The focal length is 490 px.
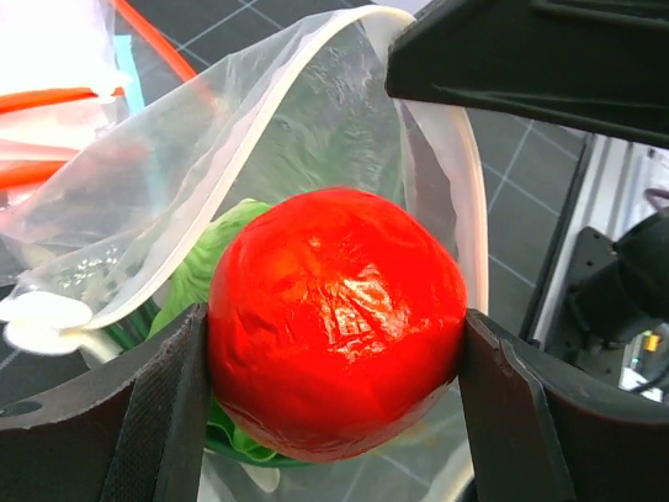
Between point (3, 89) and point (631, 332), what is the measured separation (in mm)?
520

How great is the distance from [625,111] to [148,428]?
0.412 ft

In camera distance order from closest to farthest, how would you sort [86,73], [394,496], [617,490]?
[617,490], [394,496], [86,73]

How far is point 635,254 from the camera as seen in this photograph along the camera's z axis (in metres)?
0.34

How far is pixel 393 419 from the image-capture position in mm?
118

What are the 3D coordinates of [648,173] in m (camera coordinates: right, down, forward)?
(0.386, -0.096, 0.578)

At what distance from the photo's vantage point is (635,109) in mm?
112

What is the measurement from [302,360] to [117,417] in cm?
4.3

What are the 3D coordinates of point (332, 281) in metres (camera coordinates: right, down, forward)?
(-0.001, 0.007, 0.117)

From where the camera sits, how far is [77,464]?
0.223ft

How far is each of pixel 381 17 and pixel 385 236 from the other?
2.29 inches

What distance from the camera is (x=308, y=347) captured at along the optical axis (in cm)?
11.3

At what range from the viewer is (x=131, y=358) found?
102mm

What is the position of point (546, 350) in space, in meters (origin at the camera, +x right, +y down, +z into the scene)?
(0.174, 0.082, 0.389)

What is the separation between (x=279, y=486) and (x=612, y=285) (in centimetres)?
29.5

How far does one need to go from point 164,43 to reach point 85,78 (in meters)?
0.08

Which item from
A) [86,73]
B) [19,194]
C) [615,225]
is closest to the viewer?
[19,194]

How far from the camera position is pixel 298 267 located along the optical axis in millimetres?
119

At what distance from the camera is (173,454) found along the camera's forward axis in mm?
105

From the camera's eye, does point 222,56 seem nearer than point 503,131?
Yes

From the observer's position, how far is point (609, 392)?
0.08 m

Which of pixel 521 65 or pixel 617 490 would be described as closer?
pixel 617 490

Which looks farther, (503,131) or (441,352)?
(503,131)
